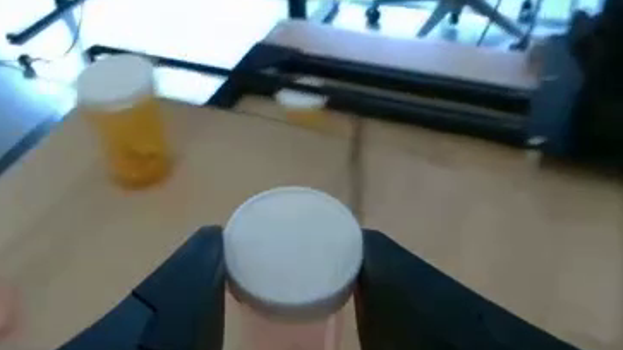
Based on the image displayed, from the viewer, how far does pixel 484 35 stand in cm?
228.3

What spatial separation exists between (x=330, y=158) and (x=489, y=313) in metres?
0.257

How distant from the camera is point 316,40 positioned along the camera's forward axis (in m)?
0.712

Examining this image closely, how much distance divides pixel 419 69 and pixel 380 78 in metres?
0.065

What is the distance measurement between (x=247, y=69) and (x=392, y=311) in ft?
1.896

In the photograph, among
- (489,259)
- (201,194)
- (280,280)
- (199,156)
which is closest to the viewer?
(280,280)

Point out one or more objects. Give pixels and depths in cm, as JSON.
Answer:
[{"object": "pink bottle", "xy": [292, 297], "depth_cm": 9.6}, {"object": "white cap", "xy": [292, 246], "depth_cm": 10.2}]

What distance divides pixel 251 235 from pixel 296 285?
0.013m

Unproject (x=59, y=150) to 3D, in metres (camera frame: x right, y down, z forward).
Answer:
(-0.165, -0.016, 0.346)

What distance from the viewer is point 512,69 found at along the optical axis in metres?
0.649

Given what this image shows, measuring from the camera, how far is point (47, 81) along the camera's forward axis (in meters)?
2.362

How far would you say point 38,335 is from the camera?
0.247 metres

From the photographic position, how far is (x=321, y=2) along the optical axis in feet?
8.105

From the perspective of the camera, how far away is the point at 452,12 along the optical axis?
7.520 ft

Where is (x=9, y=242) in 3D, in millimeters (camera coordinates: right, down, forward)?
(-166, 37, 288)

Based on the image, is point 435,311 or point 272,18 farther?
point 272,18

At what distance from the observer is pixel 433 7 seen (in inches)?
92.90
